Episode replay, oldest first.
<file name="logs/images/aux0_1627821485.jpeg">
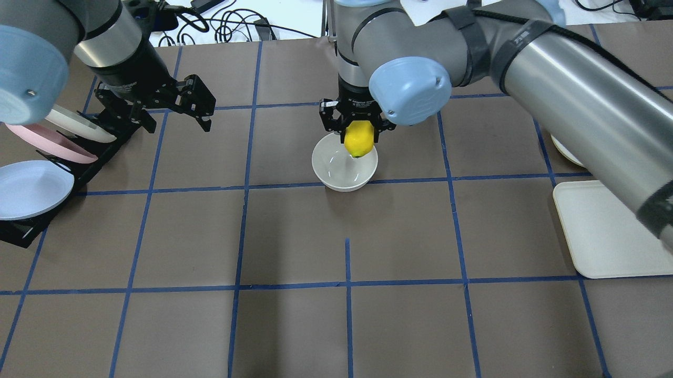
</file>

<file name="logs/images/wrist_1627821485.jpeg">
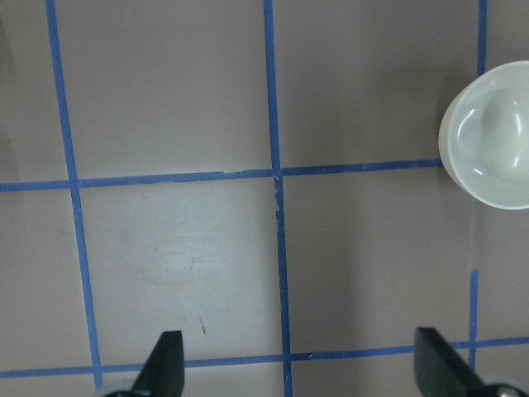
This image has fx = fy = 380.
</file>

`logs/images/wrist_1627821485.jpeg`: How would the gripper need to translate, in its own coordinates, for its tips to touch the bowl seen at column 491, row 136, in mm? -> 251 right, 99 up, 307 forward
